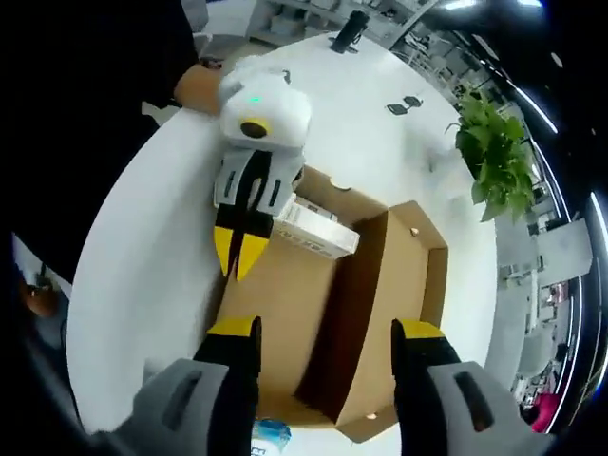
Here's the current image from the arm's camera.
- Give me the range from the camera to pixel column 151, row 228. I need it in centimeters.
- Estimated at 21.4 centimeters.
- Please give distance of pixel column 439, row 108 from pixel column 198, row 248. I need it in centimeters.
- It's about 127.9 centimeters.
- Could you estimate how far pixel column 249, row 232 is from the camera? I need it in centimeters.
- Somewhere near 17.4 centimeters.
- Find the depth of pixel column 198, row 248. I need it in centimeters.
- The depth is 24.0 centimeters.
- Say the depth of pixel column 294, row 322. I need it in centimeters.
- 26.0 centimeters, roughly.
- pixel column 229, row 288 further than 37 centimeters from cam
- No
